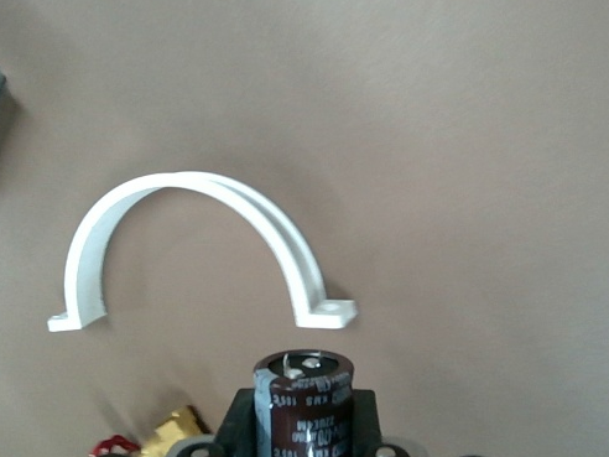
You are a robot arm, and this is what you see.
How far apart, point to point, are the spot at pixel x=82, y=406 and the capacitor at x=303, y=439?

28.3cm.

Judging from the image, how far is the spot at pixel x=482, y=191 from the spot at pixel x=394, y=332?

9.2cm.

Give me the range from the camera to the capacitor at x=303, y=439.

13.2cm.

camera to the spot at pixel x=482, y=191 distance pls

24.2cm.

